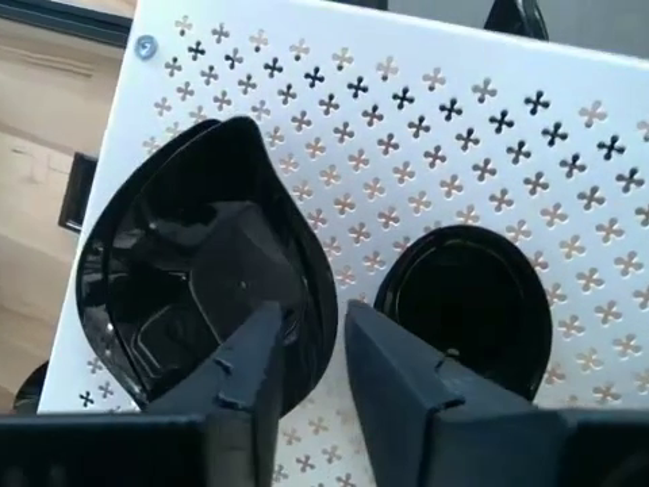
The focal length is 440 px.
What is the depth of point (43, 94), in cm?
37.7
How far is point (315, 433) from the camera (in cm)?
16.2
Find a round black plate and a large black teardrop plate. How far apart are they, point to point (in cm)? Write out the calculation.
Round black plate: pixel (464, 311), depth ≈ 13.4 cm
Large black teardrop plate: pixel (199, 257), depth ≈ 14.9 cm
Offset across the image ≈ 8.6 cm
Depth offset = 14.9 − 13.4 = 1.5 cm
Distance = √(offset across the image² + depth offset²) = √(8.6² + 1.5²) = 8.7 cm
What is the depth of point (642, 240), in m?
0.13
